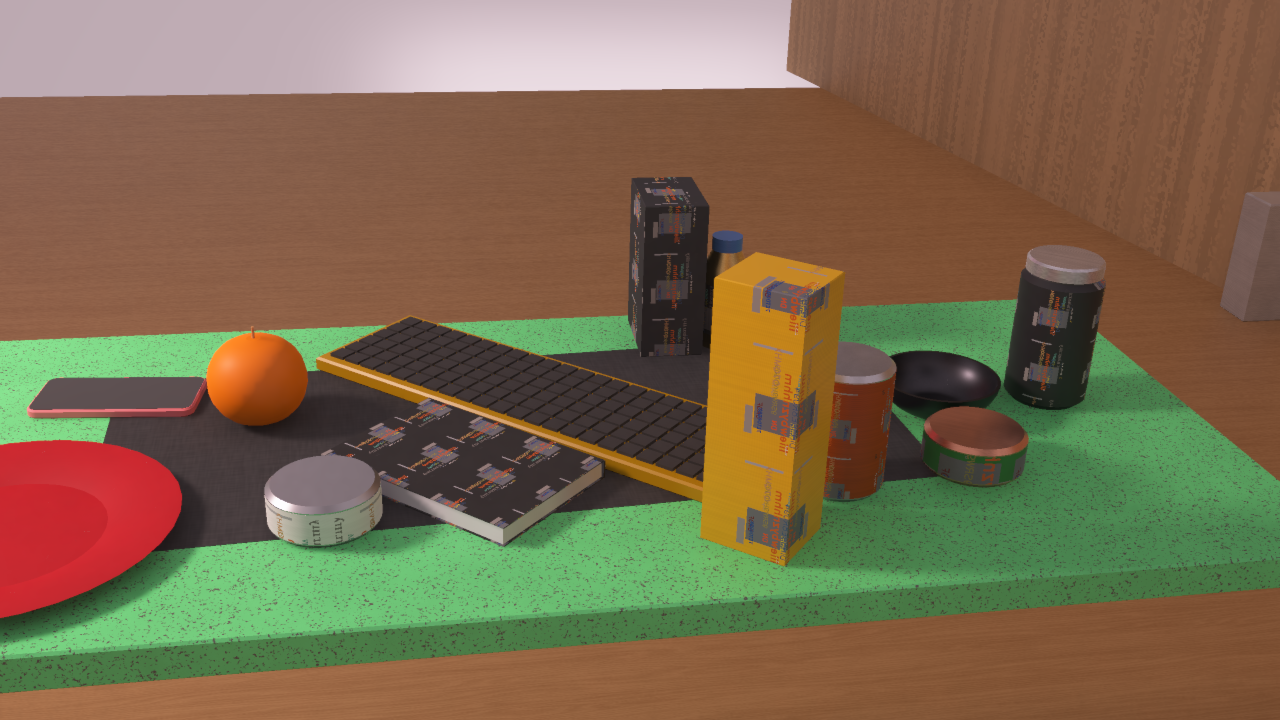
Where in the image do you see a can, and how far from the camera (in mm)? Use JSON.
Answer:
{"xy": [974, 446], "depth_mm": 1063}

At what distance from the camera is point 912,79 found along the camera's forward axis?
16.390ft

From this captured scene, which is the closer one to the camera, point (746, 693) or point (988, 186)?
point (746, 693)

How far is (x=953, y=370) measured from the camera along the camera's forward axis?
1231mm

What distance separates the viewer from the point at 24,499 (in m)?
1.007

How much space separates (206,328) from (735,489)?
2485mm

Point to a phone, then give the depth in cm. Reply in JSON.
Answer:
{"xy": [118, 397], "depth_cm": 115.9}

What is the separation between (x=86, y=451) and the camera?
1.060 m

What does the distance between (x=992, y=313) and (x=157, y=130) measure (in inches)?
159.78

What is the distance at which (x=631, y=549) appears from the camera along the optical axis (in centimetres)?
97.5

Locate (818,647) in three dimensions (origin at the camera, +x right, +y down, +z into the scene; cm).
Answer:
(28.4, 45.7, 209.6)

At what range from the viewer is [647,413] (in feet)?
3.740

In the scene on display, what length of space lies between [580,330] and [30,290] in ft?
8.248

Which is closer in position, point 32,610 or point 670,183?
point 32,610

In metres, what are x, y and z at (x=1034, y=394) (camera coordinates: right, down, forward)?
(0.359, 0.031, 1.200)

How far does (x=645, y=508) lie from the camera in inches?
40.51

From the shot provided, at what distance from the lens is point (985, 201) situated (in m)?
4.276

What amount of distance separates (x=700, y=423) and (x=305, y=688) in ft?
3.605

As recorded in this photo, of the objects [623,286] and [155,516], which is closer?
[155,516]
